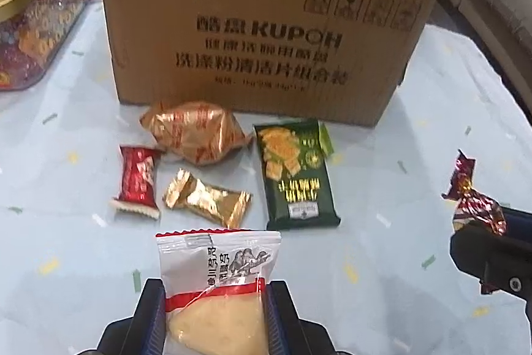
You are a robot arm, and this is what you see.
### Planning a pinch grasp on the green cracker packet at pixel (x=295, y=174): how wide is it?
Looks like 49 mm.

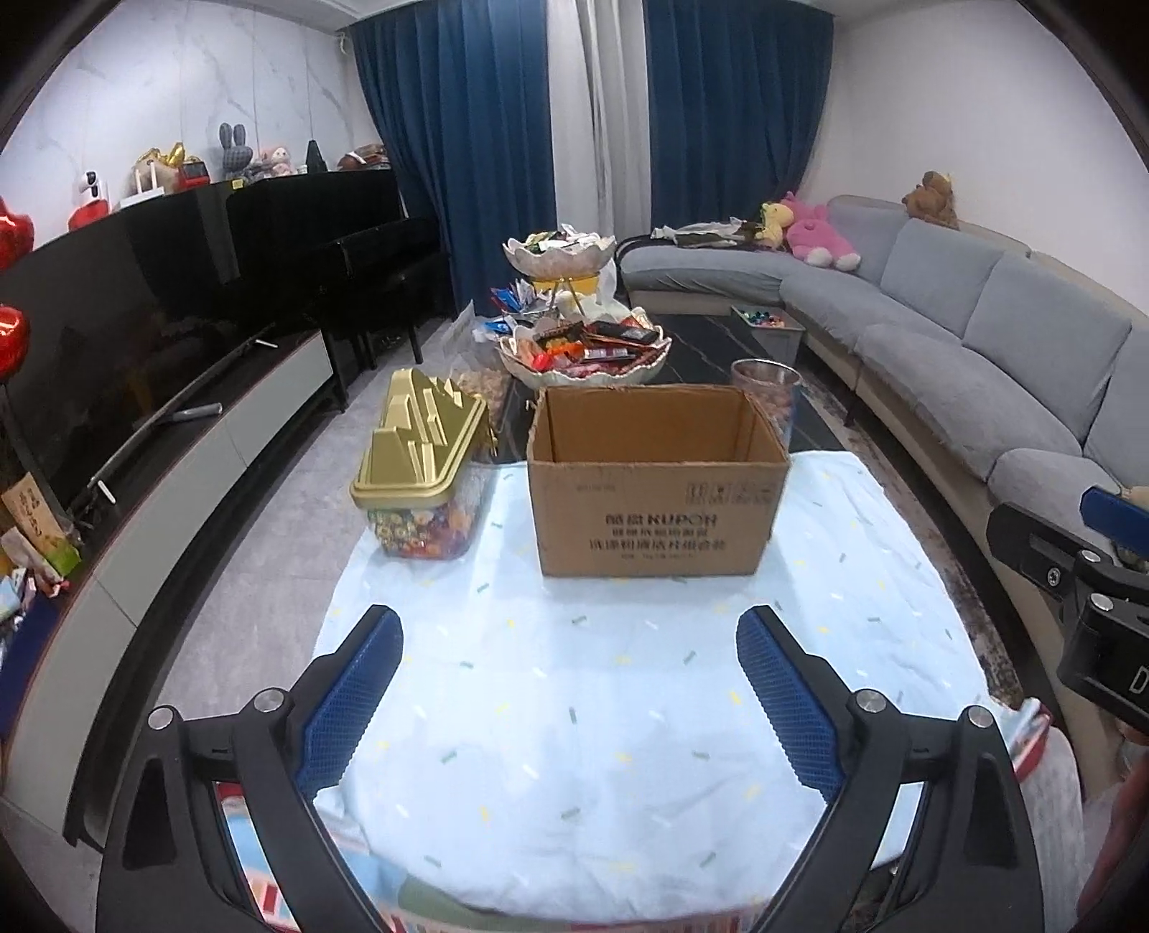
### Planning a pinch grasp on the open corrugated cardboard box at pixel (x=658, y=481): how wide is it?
Looks like 230 mm.

